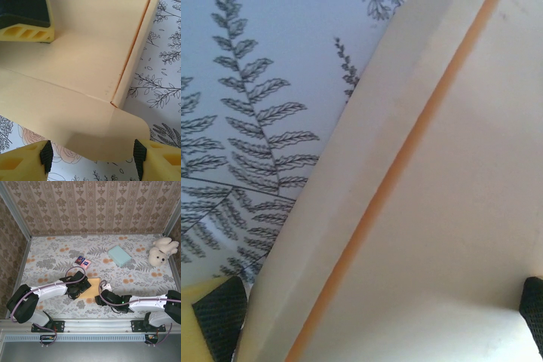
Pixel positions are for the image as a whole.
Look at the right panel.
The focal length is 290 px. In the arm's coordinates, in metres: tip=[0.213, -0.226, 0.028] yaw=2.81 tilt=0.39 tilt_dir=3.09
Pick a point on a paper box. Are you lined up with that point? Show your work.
Paper box: pixel (466, 196)
Spot straight below the gripper: (383, 288)
Offset right in the picture ~ 0.020 m
Offset up in the picture ~ 0.033 m
Picture right, in the arm's axes = (cos(yaw), sin(yaw)) = (cos(2.81), sin(2.81)) = (-0.946, 0.326)
Picture up, in the arm's axes = (-sin(yaw), cos(yaw)) = (-0.326, -0.946)
Move = offset right * picture right + offset up * picture up = 0.020 * (-0.946, 0.326) + 0.033 * (-0.326, -0.946) = (-0.030, -0.025) m
Target = tip + move = (0.213, -0.226) + (-0.030, -0.025) = (0.183, -0.251) m
Distance to move = sqrt((-0.030)**2 + (-0.025)**2) = 0.039 m
Lined up (within 0.02 m)? 0.039 >= 0.02, so no
